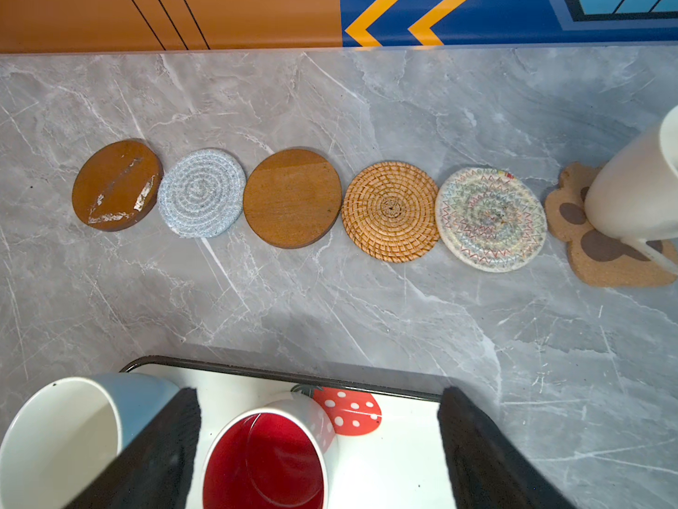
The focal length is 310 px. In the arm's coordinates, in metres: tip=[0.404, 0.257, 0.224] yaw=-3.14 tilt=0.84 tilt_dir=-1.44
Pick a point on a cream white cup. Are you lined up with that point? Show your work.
Cream white cup: pixel (658, 187)
Spot straight below the gripper: (351, 368)
Gap right in the image: about 0.224 m
Gap up in the image: about 0.114 m
Image right, in the arm's axes = (cos(yaw), sin(yaw)) = (cos(-3.14), sin(-3.14)) = (-1.000, -0.002)
Image up, in the arm's axes = (-sin(yaw), cos(yaw)) = (0.002, -1.000)
Move = gap right * image right + gap up * image up = 0.224 * (-1.000, -0.002) + 0.114 * (0.002, -1.000) = (-0.224, -0.114) m
New position = tip + move = (0.404, 0.257) + (-0.224, -0.114) = (0.180, 0.143) m
Length of the move = sqrt((-0.224)^2 + (-0.114)^2) = 0.251 m
Lined up (within 0.02 m)? 0.251 >= 0.02, so no
